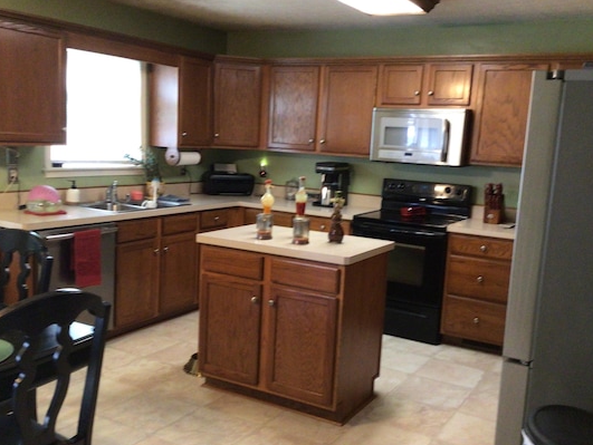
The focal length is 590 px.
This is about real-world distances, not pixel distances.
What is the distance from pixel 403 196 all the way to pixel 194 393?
2552mm

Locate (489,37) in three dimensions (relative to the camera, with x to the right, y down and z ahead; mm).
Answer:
(1509, -1447, 4668)

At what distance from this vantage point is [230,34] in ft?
19.0

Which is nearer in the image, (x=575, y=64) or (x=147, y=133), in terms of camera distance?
(x=575, y=64)

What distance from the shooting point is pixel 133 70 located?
16.2ft

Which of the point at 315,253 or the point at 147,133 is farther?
the point at 147,133

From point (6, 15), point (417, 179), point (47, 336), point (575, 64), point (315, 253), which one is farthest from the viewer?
point (417, 179)

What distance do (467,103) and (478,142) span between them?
308 mm

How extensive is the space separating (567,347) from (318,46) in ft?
13.9

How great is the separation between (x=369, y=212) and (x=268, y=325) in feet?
6.68

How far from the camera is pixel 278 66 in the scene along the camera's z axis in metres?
5.30

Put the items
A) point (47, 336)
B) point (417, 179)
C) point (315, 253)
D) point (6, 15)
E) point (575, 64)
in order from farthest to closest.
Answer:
point (417, 179)
point (575, 64)
point (6, 15)
point (315, 253)
point (47, 336)

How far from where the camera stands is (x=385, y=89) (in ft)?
15.8

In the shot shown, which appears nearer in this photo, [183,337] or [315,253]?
[315,253]

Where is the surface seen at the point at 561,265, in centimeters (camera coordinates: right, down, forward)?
(76, 13, 170)

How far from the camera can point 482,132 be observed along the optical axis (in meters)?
4.48

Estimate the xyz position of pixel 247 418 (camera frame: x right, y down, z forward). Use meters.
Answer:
(-0.26, 1.03, 3.10)

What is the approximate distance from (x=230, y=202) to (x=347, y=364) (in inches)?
92.7

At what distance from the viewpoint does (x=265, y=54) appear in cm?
565

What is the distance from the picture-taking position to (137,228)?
4.22m

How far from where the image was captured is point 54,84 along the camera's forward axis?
3.89 metres

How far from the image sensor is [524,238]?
1.77 m

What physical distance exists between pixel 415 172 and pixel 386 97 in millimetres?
695
